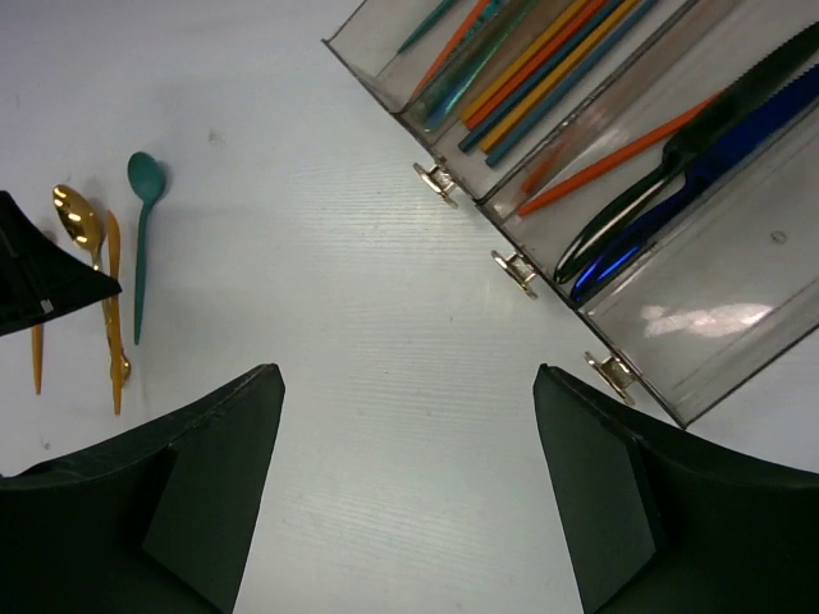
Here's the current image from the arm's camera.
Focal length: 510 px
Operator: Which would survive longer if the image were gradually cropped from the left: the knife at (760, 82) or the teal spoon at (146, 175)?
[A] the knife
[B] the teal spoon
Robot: [A]
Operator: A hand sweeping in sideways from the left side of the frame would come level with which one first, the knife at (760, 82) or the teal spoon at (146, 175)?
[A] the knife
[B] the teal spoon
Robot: [B]
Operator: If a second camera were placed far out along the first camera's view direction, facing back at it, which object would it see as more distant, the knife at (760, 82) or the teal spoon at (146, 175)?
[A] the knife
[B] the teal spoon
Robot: [A]
